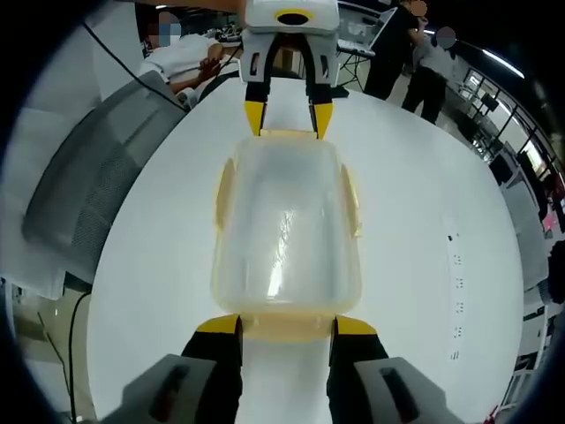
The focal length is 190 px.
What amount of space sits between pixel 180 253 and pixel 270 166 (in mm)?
156

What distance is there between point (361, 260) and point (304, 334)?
138mm

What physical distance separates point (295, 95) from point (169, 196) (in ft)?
1.275

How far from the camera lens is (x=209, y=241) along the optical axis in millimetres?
213

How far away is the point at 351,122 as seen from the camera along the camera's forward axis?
35.1 centimetres

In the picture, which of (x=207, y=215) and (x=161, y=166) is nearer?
(x=207, y=215)

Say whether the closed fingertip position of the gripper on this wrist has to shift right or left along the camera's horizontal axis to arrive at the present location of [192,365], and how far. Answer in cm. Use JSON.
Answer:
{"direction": "left", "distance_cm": 4.5}

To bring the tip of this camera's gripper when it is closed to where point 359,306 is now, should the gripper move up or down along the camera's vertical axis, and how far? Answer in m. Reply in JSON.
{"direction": "down", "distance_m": 0.037}

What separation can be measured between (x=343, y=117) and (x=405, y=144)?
0.524 feet

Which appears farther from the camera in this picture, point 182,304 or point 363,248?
point 363,248

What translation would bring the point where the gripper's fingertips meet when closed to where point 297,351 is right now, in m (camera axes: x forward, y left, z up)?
(0.035, -0.002, -0.077)

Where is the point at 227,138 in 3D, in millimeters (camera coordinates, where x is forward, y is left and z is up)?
(303, 104, 159)

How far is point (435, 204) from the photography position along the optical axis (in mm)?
262

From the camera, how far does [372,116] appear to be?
38.0 centimetres

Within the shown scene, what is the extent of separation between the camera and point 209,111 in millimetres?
355

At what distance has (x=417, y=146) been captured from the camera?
342mm

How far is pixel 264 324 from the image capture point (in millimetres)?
103

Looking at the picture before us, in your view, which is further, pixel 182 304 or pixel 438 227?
pixel 438 227

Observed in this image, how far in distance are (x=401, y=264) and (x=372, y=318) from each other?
0.274 ft

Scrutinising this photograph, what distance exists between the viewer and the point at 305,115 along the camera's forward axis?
348 mm

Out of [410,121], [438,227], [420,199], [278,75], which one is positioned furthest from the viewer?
[278,75]

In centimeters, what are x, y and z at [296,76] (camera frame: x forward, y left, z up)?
(86.0, -7.3, 90.2)

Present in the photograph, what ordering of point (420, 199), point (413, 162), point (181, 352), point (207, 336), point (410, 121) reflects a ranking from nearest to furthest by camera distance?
point (207, 336) → point (181, 352) → point (420, 199) → point (413, 162) → point (410, 121)

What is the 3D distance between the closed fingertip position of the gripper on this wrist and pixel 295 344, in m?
0.080

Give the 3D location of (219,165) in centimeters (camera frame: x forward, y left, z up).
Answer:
(27.0, 10.2, 9.4)

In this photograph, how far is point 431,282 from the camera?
7.77 inches

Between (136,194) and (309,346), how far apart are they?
342 millimetres
